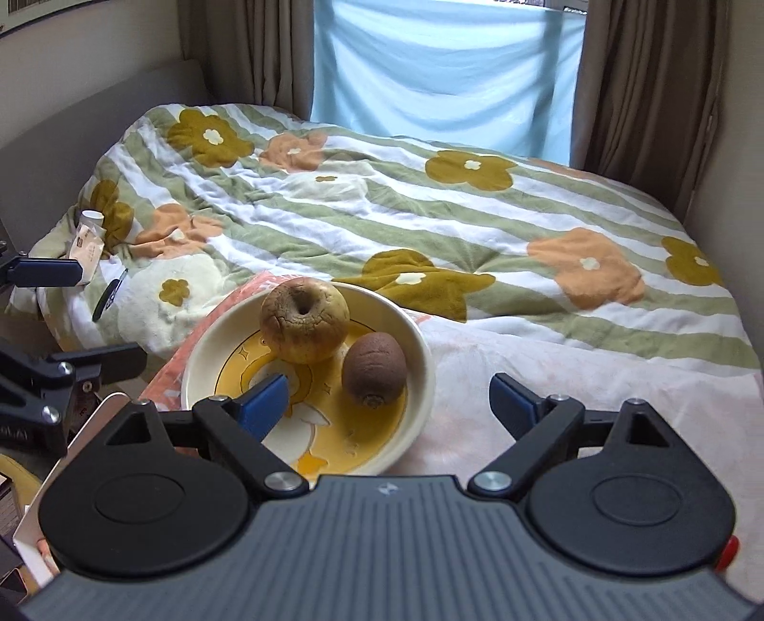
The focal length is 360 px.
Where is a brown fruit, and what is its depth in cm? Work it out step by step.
Position in the image: (375, 371)
Endpoints: (342, 370), (406, 370)
Span in the image = 406 - 342 = 64 px
True span: about 4.7 cm
Distance from the camera = focal length * true span / span in the image = 360 * 4.7 / 64 = 26.4 cm
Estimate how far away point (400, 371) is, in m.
0.258
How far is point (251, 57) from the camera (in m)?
1.182
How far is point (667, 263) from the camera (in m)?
0.707
